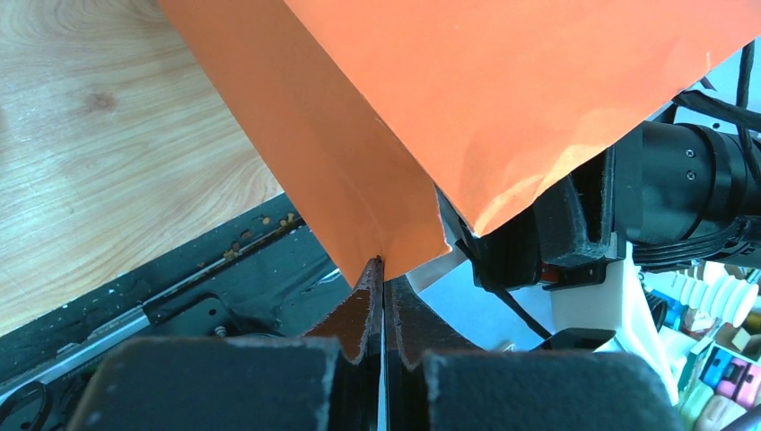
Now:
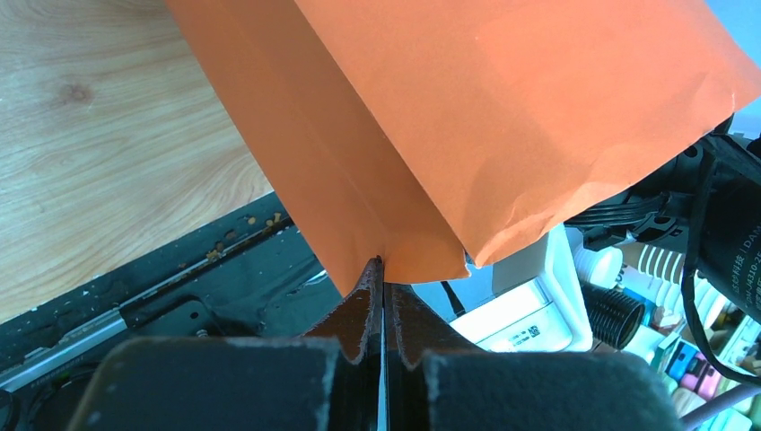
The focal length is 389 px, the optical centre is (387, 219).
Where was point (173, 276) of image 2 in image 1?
[193, 274]
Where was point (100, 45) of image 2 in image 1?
[122, 56]
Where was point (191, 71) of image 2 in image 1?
[205, 77]
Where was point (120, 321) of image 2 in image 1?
[143, 318]
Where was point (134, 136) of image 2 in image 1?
[153, 141]
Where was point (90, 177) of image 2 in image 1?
[113, 179]
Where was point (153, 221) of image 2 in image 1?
[173, 221]
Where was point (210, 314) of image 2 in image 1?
[228, 311]
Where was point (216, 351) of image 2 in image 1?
on the gripper
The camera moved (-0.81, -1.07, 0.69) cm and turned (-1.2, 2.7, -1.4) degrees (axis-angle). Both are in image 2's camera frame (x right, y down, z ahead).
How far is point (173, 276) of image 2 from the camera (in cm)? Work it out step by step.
Same point in image 1: (193, 274)
Lens distortion: small
Corrected for the turn = (193, 274) rotated by (1.2, -2.7, 1.4) degrees = (169, 262)
Shift in y = 262 - 276 = -14 px
Pixels from centre = 262 - 219 = 43 px
Depth = (focal length × move down - pixels from centre × move ahead) / shift = (389 × (-1.07) - 43 × 0.69) / (-14) = (-416.23 - 29.67) / (-14) = -445.9 / (-14) = 31.8 cm
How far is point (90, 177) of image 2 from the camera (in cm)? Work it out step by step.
Same point in image 1: (113, 179)
Lens distortion: small
Corrected for the turn = (113, 179) rotated by (1.2, -2.7, 1.4) degrees = (85, 162)
Shift in y = 162 - 177 = -15 px
Pixels from centre = 162 - 219 = -57 px
Depth = (focal length × move down - pixels from centre × move ahead) / shift = (389 × (-1.07) - (-57) × 0.69) / (-15) = (-416.23 - (-39.33)) / (-15) = -376.9 / (-15) = 25.1 cm
